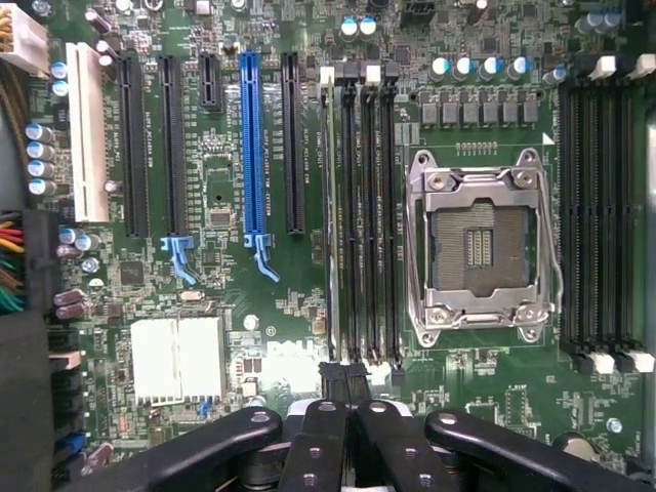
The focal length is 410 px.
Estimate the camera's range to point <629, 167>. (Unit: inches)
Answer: 8.3 inches.
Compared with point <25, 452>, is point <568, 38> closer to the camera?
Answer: No.
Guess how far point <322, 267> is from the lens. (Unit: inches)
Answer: 8.4 inches.
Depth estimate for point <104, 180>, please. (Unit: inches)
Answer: 8.1 inches.
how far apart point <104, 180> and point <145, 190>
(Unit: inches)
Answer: 0.8 inches.
